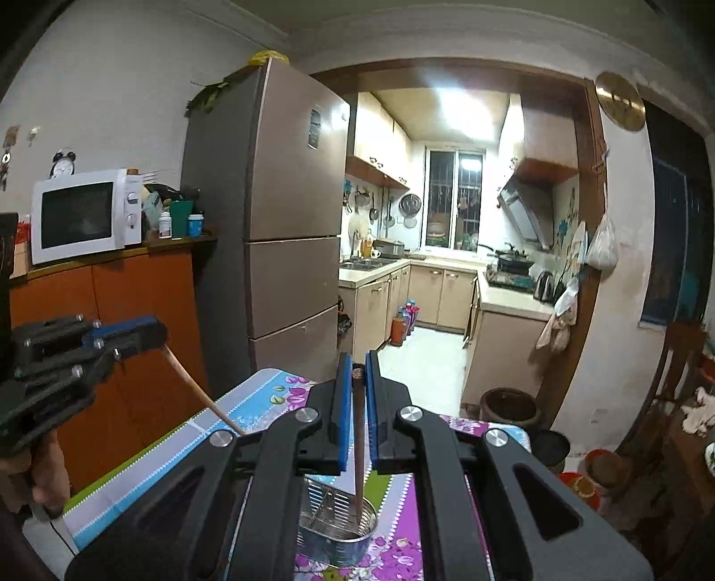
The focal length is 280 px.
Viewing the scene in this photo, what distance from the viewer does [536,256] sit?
6.570ft

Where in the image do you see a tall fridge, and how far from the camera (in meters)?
(291,224), 0.988 meters

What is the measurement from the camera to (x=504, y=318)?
1423 mm

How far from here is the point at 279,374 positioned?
77.4cm

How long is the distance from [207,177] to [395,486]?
1194mm

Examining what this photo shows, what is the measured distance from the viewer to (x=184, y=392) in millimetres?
901

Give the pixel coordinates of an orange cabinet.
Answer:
(134,313)

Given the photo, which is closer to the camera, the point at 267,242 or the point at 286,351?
the point at 267,242

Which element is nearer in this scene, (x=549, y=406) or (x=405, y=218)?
(x=549, y=406)

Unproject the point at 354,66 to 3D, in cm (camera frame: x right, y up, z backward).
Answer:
(-2.4, 131.4, -116.8)

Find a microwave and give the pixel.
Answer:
(85, 215)

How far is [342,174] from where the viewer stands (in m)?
1.227

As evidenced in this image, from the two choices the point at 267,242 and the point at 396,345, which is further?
the point at 396,345

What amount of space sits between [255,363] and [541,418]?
1.595 m

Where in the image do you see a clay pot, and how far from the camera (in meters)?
(510, 405), 1.393 meters

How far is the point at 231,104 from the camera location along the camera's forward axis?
2.595 ft

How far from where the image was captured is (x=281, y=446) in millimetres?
64

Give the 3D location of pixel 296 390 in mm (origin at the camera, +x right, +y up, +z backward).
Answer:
(-170, -258, -704)

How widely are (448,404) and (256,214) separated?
5.643 feet

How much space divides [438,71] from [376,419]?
162.8 cm

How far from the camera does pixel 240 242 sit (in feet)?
2.839
